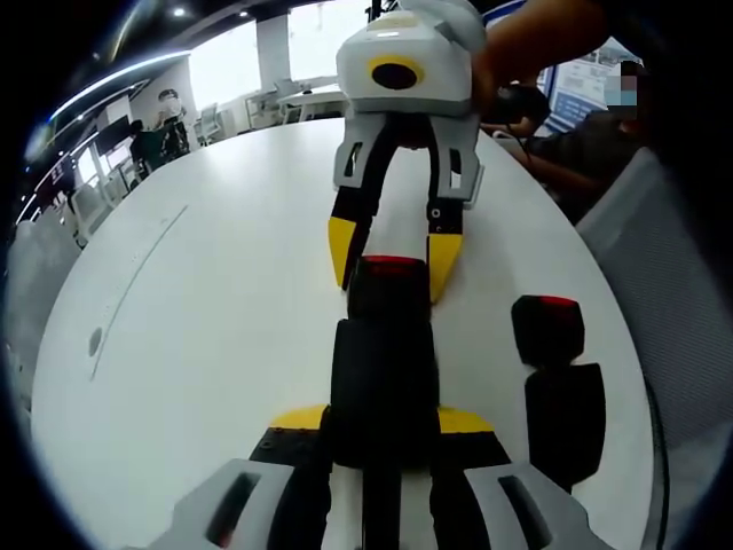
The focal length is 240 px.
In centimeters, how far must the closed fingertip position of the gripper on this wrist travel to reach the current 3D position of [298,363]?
6.0

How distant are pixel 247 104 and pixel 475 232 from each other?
4.653 m

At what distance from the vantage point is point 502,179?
0.297 metres

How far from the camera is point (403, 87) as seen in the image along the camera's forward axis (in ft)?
0.335

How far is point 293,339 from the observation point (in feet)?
0.489

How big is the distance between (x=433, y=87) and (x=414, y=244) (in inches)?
5.07

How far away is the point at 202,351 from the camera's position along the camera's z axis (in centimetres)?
14.0

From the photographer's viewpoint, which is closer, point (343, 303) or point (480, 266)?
point (343, 303)

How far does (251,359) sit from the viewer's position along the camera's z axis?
140 millimetres

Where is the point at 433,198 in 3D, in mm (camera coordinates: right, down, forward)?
(34, -59, 140)

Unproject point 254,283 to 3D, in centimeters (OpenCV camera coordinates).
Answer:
(-10.0, -0.8, 17.7)

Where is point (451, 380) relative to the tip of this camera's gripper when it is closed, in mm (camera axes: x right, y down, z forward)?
(40, -7, 17)

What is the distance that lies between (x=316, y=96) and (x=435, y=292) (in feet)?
6.442

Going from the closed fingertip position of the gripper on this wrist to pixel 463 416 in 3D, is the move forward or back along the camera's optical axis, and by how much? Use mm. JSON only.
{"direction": "back", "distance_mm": 25}

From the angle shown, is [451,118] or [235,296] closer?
[451,118]

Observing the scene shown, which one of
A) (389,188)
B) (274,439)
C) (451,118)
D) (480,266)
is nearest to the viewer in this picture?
(274,439)

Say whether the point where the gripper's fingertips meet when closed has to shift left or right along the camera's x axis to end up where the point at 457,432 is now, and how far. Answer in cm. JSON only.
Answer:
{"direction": "right", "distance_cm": 2.8}

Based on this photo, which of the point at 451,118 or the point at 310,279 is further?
the point at 310,279

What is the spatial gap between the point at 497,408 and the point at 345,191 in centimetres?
16.8

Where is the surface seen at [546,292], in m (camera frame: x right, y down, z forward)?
(0.144, 0.000, 0.171)

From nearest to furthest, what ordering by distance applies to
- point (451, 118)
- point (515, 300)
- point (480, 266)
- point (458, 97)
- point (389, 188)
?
point (458, 97)
point (451, 118)
point (515, 300)
point (480, 266)
point (389, 188)

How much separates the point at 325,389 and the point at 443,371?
0.070 m

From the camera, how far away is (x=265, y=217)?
0.233 m

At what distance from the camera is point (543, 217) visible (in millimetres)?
242

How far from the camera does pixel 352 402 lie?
0.100 m

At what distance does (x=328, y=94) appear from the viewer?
1.321m

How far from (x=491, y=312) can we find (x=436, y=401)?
0.285 feet
